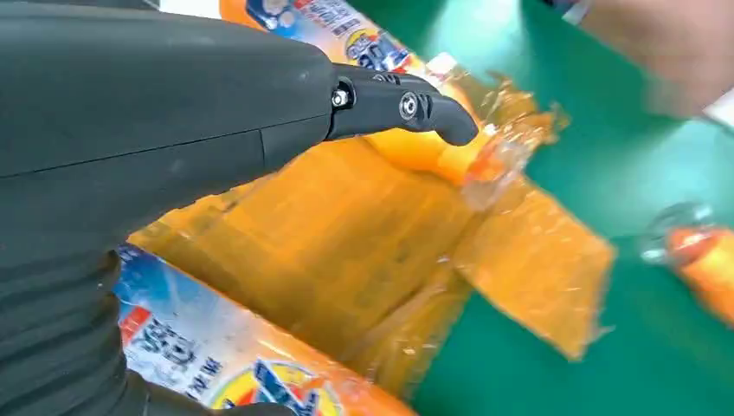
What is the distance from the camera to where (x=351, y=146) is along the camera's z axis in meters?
0.335

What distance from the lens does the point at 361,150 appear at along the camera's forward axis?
0.335 m

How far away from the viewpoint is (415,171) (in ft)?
1.081

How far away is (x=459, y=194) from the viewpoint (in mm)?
328
